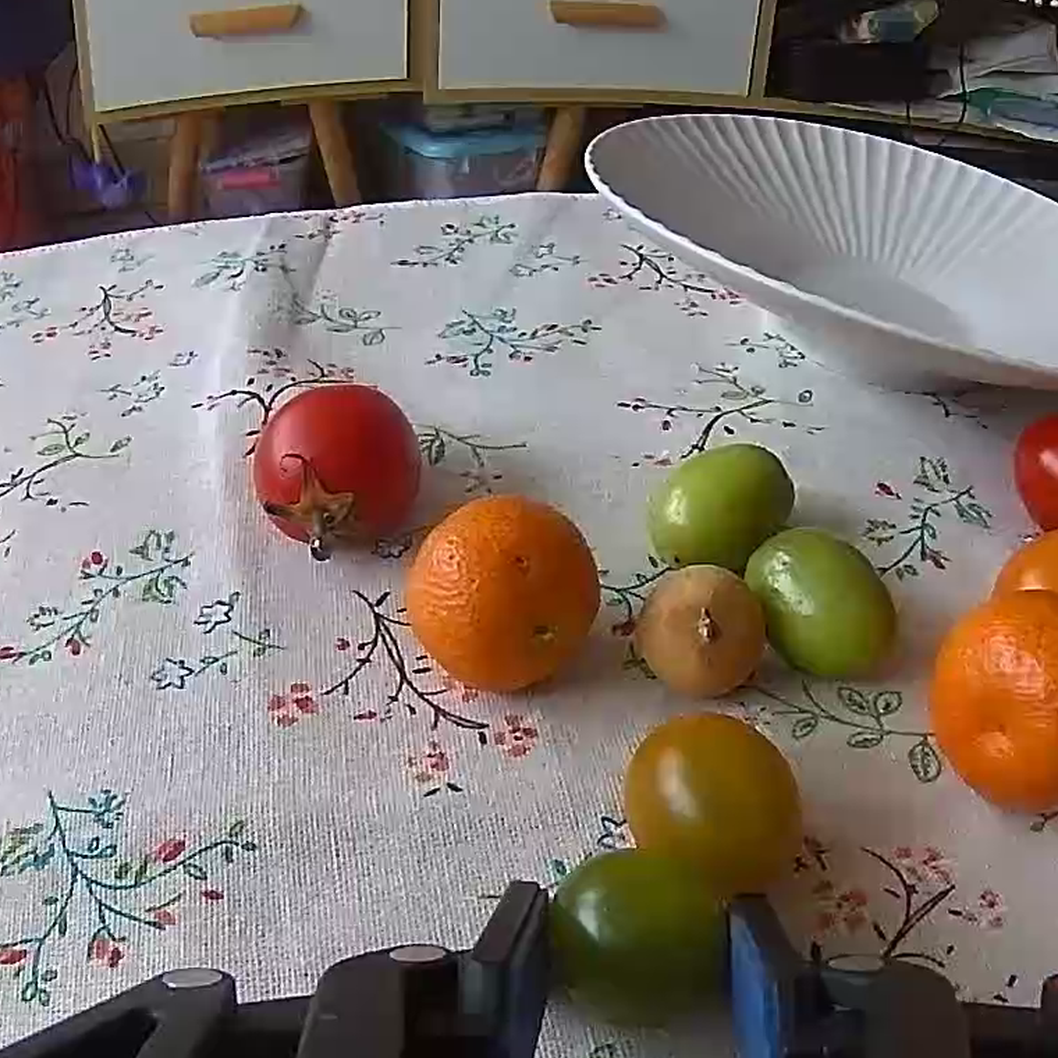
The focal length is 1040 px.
4 centimeters wide hole, the brown fruit seen at column 700, row 635 pass or not
Yes or no?
Yes
How much is the width of the green fruit seen at column 831, row 617 in centimetres? Digits only.
2.5
i need the depth for the white ribbed plate seen at column 909, row 265
Measure in centimetres. Digits only.
34.9
how far away is the brown fruit seen at column 700, row 635 from the camera in this shot
Measure in centimetres. Digits only.
19.2
